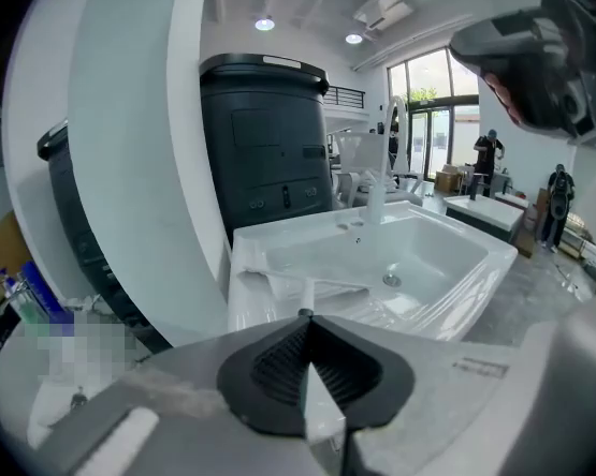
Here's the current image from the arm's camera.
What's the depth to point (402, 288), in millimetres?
Point (402, 288) sits about 437 millimetres away.
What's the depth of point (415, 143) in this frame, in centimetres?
429.9 centimetres from the camera.
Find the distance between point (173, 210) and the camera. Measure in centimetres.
Looks like 21.4 centimetres.
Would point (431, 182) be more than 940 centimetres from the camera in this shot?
Nope.
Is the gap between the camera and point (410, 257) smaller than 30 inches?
Yep.
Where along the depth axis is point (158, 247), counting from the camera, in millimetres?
Approximately 226 millimetres.
